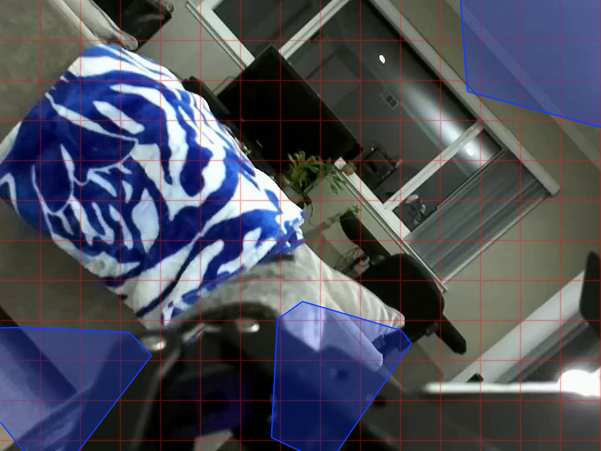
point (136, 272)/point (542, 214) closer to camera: Point (136, 272).
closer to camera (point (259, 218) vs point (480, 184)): Point (259, 218).
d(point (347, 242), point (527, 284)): 4.7 ft.
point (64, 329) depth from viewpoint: 4.5 ft.
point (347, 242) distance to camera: 13.7 ft.
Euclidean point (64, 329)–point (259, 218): 2.0 ft.
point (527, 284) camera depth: 13.1 ft.
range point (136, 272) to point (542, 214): 11.9 ft.
